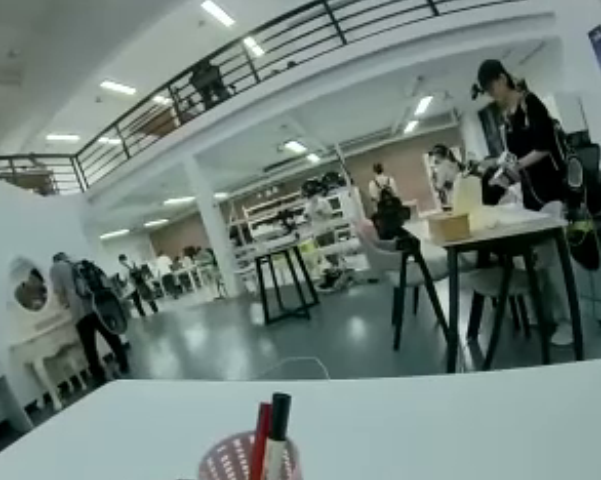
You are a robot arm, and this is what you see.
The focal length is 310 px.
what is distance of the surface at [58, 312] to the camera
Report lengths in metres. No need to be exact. 2.6 meters
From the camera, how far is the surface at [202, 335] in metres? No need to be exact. 3.4 meters
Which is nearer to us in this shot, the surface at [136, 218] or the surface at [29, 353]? the surface at [29, 353]
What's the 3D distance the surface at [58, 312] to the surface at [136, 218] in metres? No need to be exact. 3.2 meters
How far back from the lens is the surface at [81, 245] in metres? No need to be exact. 3.4 meters
